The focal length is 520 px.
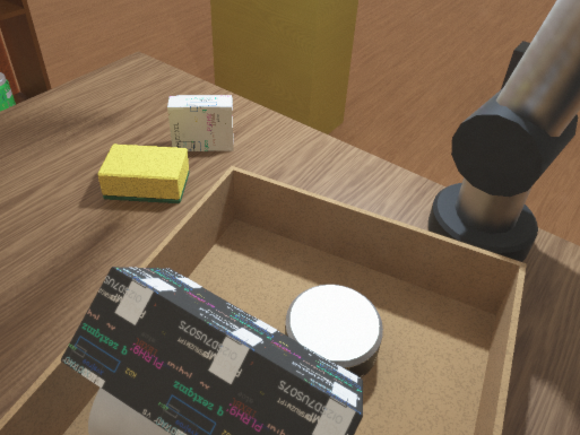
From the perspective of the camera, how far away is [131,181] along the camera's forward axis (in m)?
0.597

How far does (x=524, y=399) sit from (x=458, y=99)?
1.947m

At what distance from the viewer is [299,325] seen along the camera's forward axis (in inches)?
18.14

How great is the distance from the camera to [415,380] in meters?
0.469

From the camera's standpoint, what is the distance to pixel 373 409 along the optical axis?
448mm

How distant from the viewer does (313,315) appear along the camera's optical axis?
46.9cm

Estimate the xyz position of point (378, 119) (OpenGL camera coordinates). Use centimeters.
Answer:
(35.5, 39.7, -208.7)

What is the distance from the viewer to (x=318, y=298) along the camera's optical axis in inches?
18.99

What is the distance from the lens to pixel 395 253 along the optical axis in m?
0.528

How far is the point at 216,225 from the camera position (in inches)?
22.04

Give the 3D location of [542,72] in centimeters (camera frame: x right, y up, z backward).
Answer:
(20.9, 12.0, -42.9)

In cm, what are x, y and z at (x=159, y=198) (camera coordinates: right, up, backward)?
(-15.3, 2.3, -61.5)

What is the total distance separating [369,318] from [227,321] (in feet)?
0.586

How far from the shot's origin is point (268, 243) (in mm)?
577
